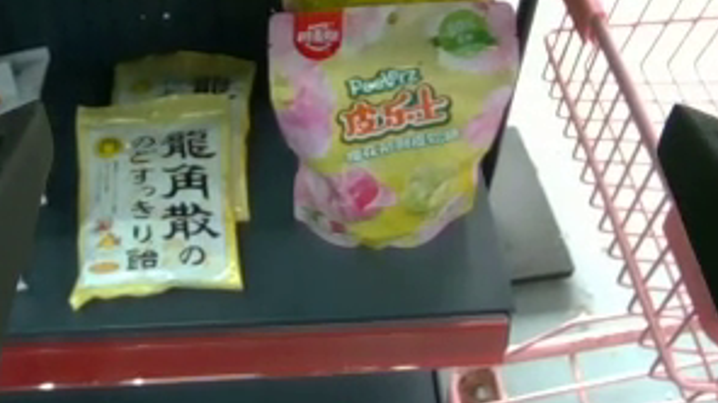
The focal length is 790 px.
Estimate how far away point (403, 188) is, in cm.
59.7
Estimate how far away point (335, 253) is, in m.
0.641
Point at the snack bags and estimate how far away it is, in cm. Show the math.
Location: (163, 195)
Endpoints: (80, 204), (230, 195)
Size in pixels = sqrt((230 - 80)^2 + (204 - 195)^2) = 150 px
Physical size: about 12.2 cm
Depth = focal length * physical size / size in pixels = 790 * 12.2 / 150 = 64.3 cm
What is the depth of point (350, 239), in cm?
63.8
